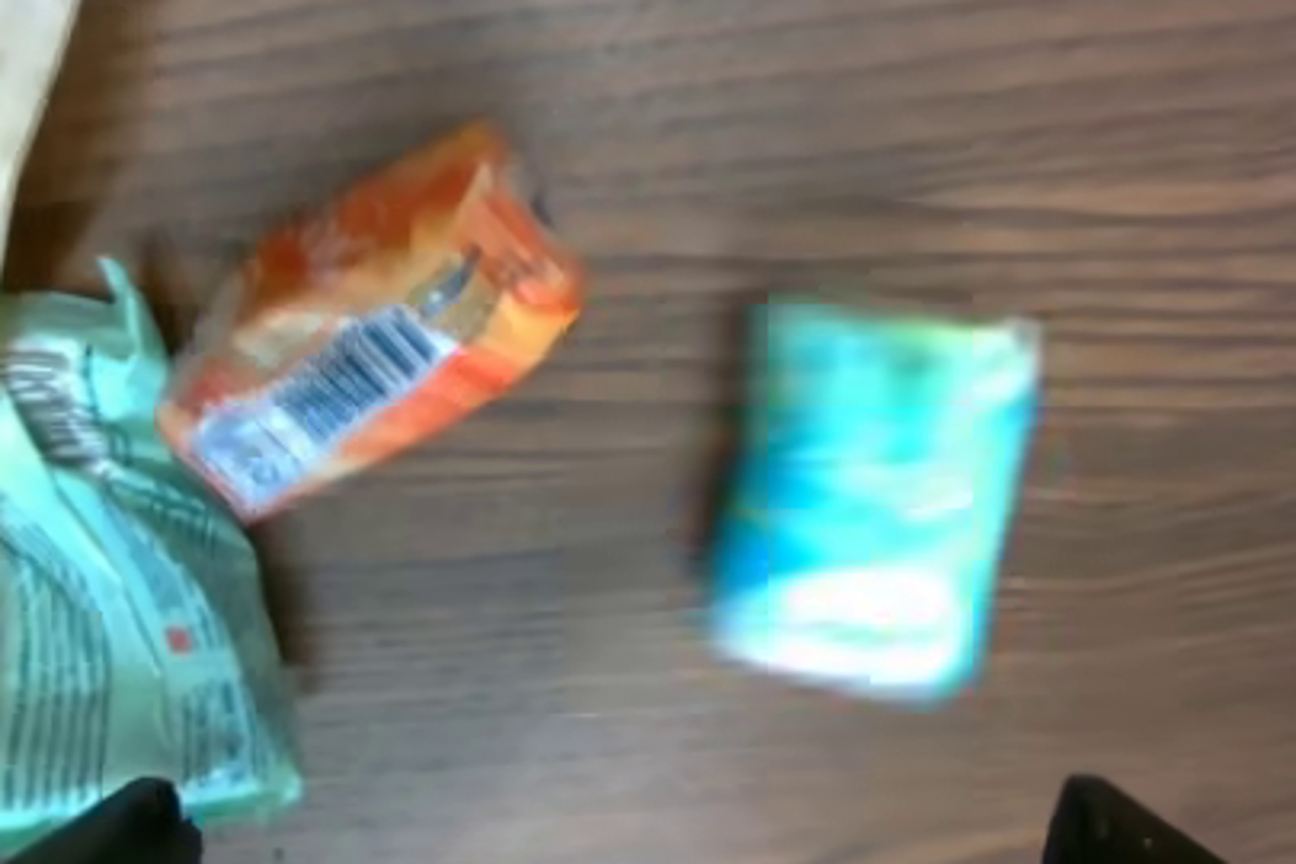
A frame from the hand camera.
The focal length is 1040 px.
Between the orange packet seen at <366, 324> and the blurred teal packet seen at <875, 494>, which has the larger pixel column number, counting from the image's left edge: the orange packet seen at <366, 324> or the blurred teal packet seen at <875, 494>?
the blurred teal packet

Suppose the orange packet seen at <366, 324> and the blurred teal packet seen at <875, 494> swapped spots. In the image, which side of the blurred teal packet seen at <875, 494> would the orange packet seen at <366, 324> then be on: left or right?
right

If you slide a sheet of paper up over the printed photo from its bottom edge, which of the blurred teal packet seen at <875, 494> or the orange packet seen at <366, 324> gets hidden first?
the blurred teal packet

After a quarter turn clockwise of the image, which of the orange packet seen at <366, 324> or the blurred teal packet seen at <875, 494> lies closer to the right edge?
the orange packet

